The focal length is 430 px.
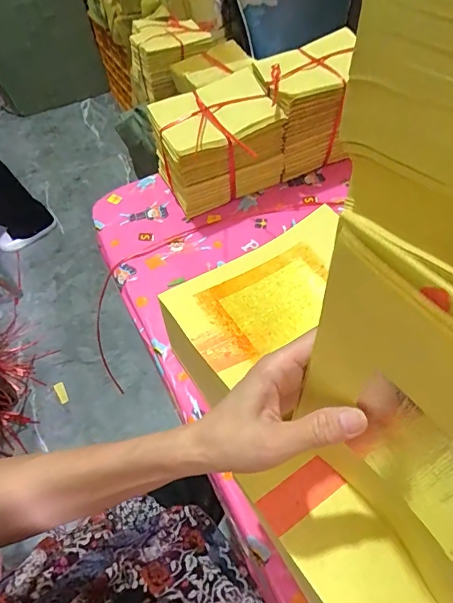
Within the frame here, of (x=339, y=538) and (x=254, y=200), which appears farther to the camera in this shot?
(x=254, y=200)

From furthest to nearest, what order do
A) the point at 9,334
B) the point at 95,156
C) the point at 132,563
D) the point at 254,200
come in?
the point at 95,156, the point at 9,334, the point at 254,200, the point at 132,563

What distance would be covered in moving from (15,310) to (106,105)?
44.82 inches

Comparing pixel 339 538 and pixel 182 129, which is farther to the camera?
pixel 182 129

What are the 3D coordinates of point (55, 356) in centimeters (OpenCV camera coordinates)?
(-55.8, 17.9, 140.2)

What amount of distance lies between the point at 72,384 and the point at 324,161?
1.056m

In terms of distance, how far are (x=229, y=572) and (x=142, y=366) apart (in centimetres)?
87.3

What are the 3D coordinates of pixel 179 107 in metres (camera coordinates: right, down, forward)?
(-0.064, -0.265, 0.584)

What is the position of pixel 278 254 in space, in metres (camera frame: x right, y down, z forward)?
(0.059, -0.053, 0.487)

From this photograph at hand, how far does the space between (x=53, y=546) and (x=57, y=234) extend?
1337 millimetres

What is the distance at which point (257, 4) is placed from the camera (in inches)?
43.20

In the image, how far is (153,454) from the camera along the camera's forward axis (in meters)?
0.290

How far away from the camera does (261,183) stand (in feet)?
2.167

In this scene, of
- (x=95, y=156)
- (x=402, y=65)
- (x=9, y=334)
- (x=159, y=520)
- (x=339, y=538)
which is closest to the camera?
(x=339, y=538)

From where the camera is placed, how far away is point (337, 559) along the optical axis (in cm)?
30.1

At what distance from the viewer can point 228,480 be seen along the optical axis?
17.39 inches

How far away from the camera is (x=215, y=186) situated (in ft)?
2.041

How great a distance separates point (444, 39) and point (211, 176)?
0.333m

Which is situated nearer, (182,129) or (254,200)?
(182,129)

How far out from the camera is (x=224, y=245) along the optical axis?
0.626 meters

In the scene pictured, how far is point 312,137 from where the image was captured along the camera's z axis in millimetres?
629

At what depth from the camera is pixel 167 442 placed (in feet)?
0.949

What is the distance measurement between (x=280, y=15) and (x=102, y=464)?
124.0 cm
